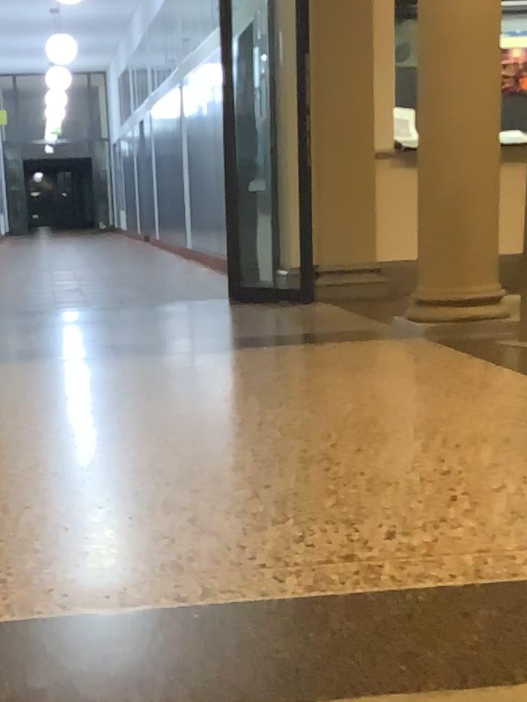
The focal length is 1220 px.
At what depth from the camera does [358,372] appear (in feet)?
15.3

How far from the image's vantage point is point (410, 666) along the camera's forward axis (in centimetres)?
182

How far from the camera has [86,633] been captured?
1.99m

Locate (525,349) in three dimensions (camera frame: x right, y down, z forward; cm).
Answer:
(107, 0, 504)

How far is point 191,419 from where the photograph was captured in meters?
3.86

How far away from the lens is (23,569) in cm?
235

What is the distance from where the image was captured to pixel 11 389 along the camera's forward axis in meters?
4.51

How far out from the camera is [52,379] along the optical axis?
4.71 meters

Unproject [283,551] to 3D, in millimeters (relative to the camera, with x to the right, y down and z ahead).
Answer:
(40, 402, 2427)

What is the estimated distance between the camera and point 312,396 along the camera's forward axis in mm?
4213

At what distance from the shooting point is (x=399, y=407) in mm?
3959
